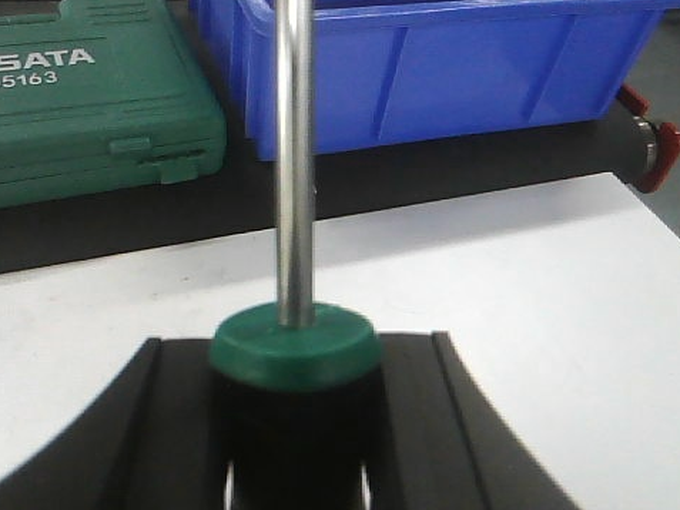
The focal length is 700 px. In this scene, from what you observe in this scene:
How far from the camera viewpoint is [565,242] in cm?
76.5

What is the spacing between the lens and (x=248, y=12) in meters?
0.60

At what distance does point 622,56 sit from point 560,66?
7.8cm

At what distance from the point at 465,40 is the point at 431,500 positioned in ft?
2.18

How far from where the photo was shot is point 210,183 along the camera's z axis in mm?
693

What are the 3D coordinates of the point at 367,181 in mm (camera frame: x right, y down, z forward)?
(29, -79, 751)

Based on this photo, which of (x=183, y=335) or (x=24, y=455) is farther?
(x=183, y=335)

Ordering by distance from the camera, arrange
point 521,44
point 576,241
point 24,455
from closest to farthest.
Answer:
point 24,455 < point 521,44 < point 576,241

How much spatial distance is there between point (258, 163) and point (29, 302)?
258 mm

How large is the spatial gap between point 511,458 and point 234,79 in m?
0.67

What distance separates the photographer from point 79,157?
2.005 feet

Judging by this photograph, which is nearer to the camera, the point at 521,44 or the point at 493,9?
the point at 493,9

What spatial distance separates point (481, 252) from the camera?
0.73m

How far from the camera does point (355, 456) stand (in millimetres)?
104

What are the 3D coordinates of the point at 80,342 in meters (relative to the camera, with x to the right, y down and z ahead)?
(-0.217, 0.073, 0.585)

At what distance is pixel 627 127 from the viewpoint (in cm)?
88.6

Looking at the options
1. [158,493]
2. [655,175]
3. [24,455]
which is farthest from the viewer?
[655,175]

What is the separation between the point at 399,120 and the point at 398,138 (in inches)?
1.06

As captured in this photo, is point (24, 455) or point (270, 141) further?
point (270, 141)

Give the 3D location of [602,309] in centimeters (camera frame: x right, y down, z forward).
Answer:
(25.2, 5.2, 70.4)

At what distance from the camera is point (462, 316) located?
0.67m

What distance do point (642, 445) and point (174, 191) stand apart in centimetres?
46.5

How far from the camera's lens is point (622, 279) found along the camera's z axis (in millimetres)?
738
